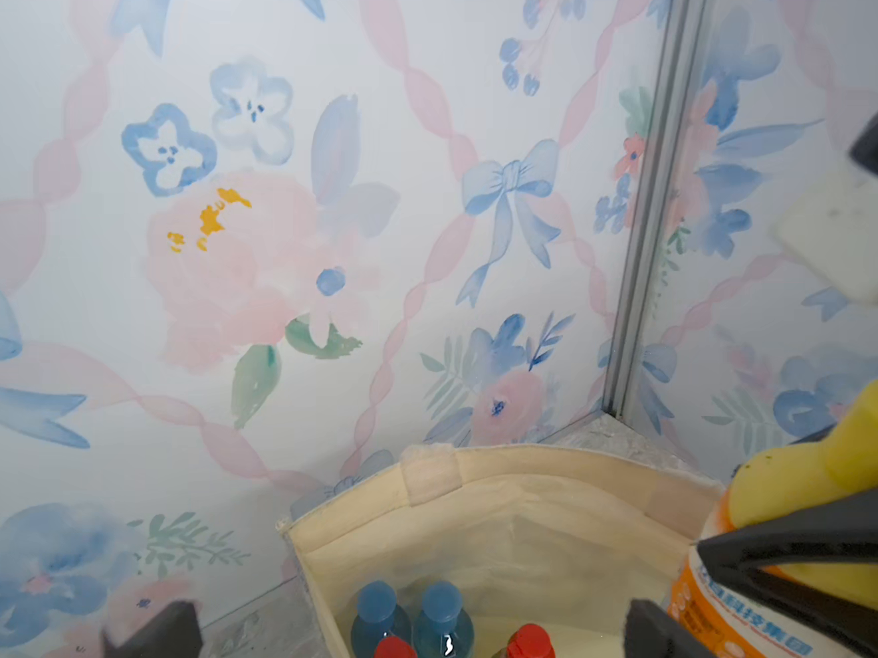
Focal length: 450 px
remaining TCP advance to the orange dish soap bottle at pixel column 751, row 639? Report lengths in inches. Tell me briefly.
About 1.6 inches, forward only.
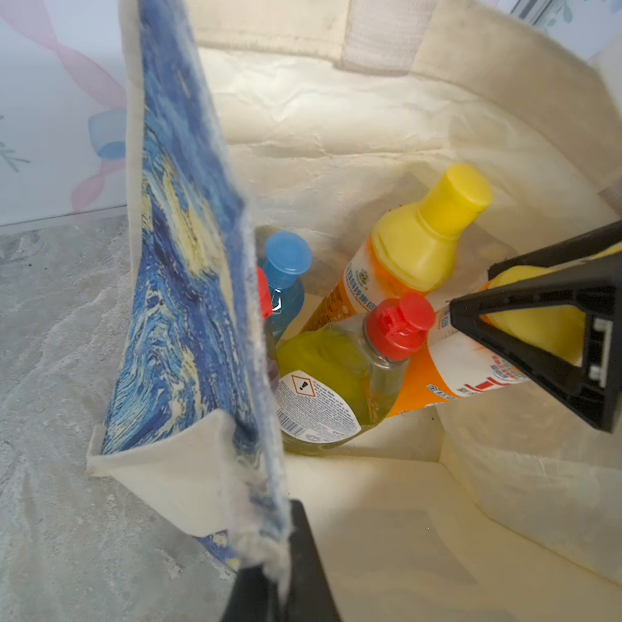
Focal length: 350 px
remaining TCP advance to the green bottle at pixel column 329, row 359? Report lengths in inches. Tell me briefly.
About 4.9 inches, forward only.
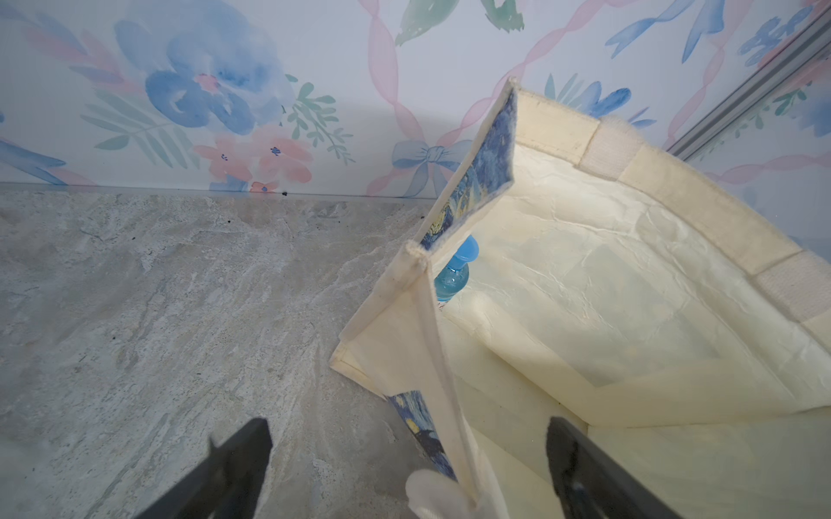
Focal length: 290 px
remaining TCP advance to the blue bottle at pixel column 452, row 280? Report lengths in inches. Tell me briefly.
About 7.3 inches, forward only.
